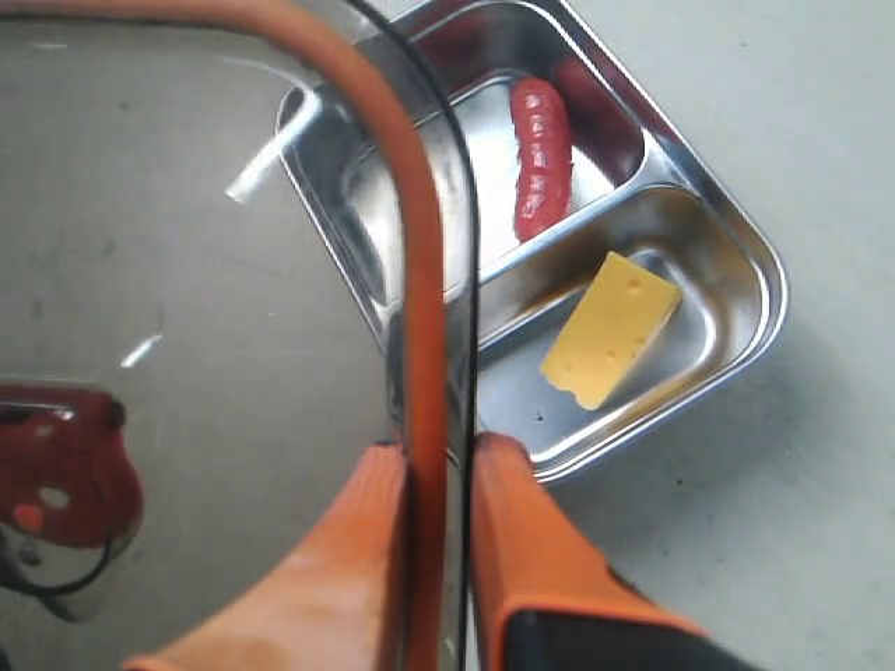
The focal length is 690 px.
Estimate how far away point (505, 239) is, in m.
0.351
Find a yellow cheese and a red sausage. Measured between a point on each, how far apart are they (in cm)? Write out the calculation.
Yellow cheese: at (623, 311), depth ≈ 29.5 cm
Red sausage: at (539, 115), depth ≈ 35.0 cm
Difference in the image plane ≈ 10.3 cm
Depth difference = 35.0 - 29.5 = 5.5 cm
Straight-line distance = √(difference in the image plane² + depth difference²) = √(10.3² + 5.5²) = 11.7 cm
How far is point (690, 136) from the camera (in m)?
0.351
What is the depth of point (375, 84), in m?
0.105
